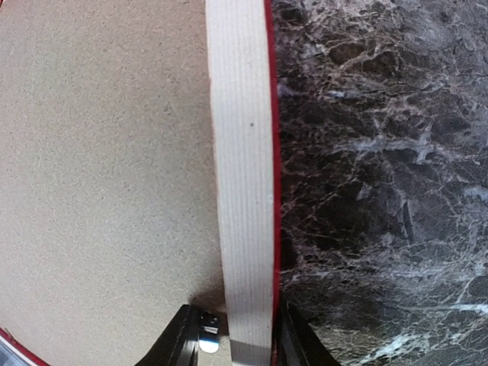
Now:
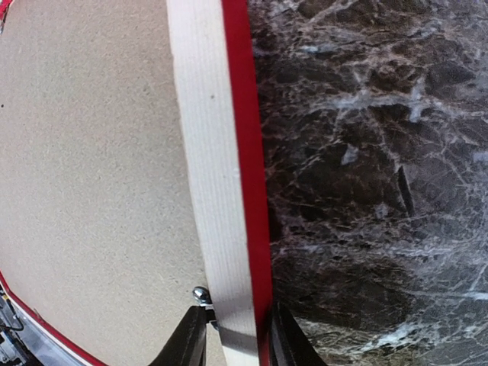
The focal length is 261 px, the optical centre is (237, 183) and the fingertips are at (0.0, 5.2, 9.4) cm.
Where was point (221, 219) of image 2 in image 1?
[249, 243]
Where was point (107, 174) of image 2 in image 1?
[113, 194]
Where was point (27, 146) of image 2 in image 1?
[14, 156]
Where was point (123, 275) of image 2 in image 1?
[121, 299]
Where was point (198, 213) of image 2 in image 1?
[225, 237]
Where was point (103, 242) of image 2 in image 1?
[100, 264]
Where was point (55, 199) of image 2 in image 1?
[44, 216]
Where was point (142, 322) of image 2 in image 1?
[138, 346]
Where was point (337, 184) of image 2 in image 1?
[350, 218]
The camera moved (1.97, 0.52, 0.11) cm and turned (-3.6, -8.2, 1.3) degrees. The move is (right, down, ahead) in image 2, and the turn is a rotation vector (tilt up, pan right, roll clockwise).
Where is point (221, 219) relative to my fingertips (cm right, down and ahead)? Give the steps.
Same point in image 1: (249, 243)
Lens distortion: small
Without the rotation = (249, 243) rotated by (3.6, 8.2, -1.3) degrees = (288, 226)
Disparity in x = 288 - 221 = 67 px
Pixels from centre = 288 - 237 = 51 px
Depth = (focal length * move right - pixels from centre * move ahead) / disparity = (261 * 1.97 - 51 * 0.11) / 67 = (514.17 - 5.61) / 67 = 508.56 / 67 = 7.6 cm
Right of the camera = (x - centre x) * depth / focal length = (221 - 237) * 7.6 / 261 = -0.5 cm
Down from the camera = (y - centre y) * depth / focal length = (219 - 183) * 7.6 / 261 = 1.0 cm
From the fingertips = (right, down, depth) - fingertips = (-0.5, 1.0, 7.6) - (0.0, 5.2, 9.4) = (-0.5, -4.2, -1.8) cm
If I closed now, would that point be between the fingertips? no
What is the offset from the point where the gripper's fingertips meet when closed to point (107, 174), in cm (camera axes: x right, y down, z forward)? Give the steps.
Same point in image 1: (113, 194)
Lens distortion: large, but it has little effect on this depth
Without the rotation = (113, 194) rotated by (3.6, 8.2, -1.3) degrees = (156, 180)
Disparity in x = 156 - 107 = 49 px
Pixels from centre = 156 - 237 = -81 px
Depth = (focal length * move right - pixels from centre * move ahead) / disparity = (261 * 1.97 - (-81) * 0.11) / 49 = (514.17 - (-8.91)) / 49 = 523.08 / 49 = 10.7 cm
Right of the camera ≈ -5.8 cm
Down from the camera ≈ -0.4 cm
From the fingertips = (right, down, depth) - fingertips = (-5.8, -0.4, 10.7) - (0.0, 5.2, 9.4) = (-5.8, -5.6, 1.3) cm
If I closed now, would that point be between the fingertips? no
